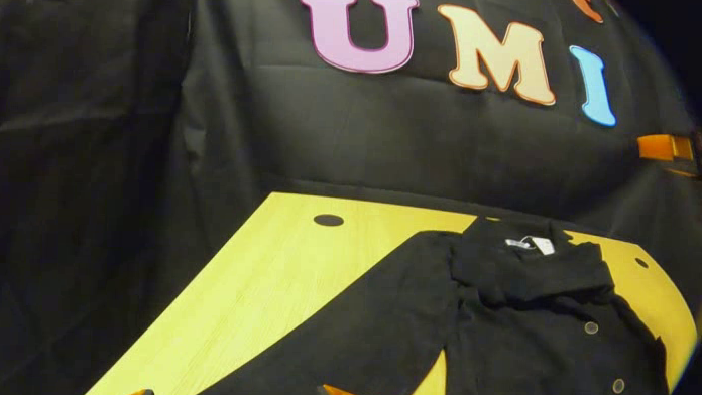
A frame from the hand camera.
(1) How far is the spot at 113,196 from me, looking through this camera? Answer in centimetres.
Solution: Approximately 48.2 cm
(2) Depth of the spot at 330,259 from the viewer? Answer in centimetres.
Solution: Approximately 40.5 cm
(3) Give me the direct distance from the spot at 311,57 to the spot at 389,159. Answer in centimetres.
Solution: Approximately 36.1 cm
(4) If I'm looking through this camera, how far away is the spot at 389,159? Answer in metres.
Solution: Approximately 0.831 m
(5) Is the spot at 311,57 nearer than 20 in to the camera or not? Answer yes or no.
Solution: No
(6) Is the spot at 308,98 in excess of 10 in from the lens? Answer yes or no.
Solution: Yes
